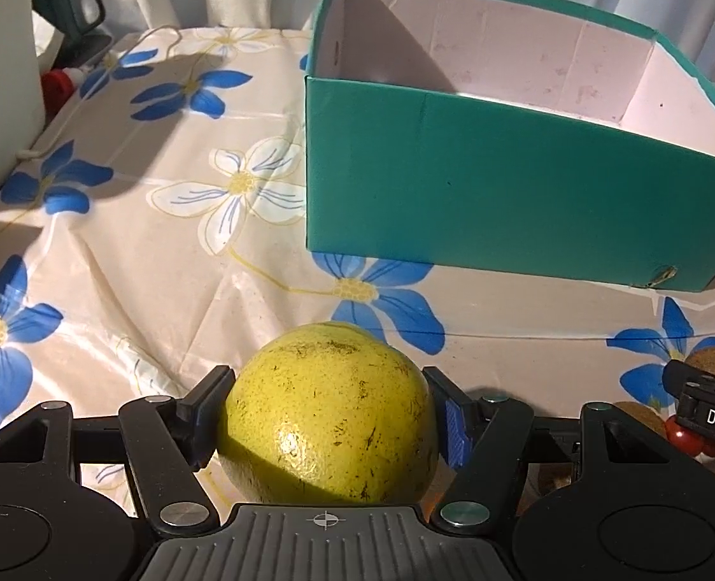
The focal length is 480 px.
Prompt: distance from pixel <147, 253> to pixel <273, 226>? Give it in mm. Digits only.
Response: 77

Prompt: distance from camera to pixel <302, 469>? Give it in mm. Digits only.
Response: 96

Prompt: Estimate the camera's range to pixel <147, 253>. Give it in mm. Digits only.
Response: 259

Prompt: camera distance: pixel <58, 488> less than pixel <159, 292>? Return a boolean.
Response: true

